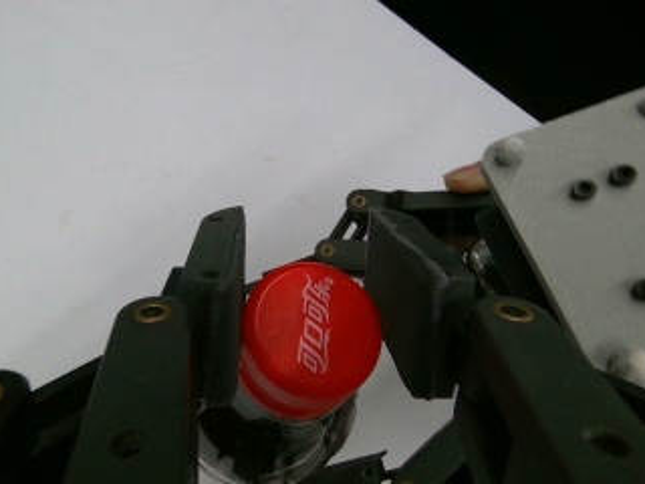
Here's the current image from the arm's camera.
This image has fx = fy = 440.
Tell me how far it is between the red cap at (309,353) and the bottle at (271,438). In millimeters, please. ~61mm
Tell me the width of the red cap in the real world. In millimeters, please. ~29mm
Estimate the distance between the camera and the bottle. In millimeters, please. ~133mm
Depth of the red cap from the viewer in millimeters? ~86mm
